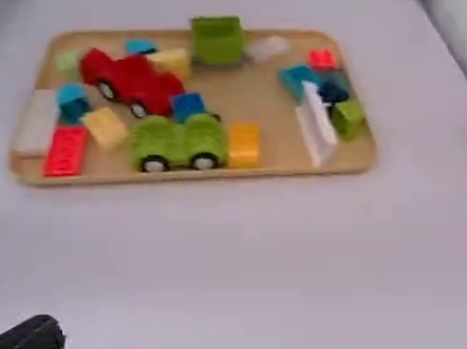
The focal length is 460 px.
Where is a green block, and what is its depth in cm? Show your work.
Pixel: (217, 40)
Opposite edges: (192, 41), (244, 41)
Apparent span = 244 − 192 = 52 px
Real span ≈ 6.4 cm
Depth = focal length × real span / apparent span = 460 × 6.4 / 52 = 56.6 cm
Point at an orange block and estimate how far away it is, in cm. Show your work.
Pixel: (244, 146)
Opposite edges: (228, 145), (260, 145)
Apparent span = 260 − 228 = 32 px
Real span ≈ 3.3 cm
Depth = focal length × real span / apparent span = 460 × 3.3 / 32 = 47.4 cm
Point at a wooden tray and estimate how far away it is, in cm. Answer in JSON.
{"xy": [291, 162], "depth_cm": 49.2}
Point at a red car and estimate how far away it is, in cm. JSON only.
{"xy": [131, 82], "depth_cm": 51.1}
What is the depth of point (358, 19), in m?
0.724
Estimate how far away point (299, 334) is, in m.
0.369
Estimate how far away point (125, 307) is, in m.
0.371
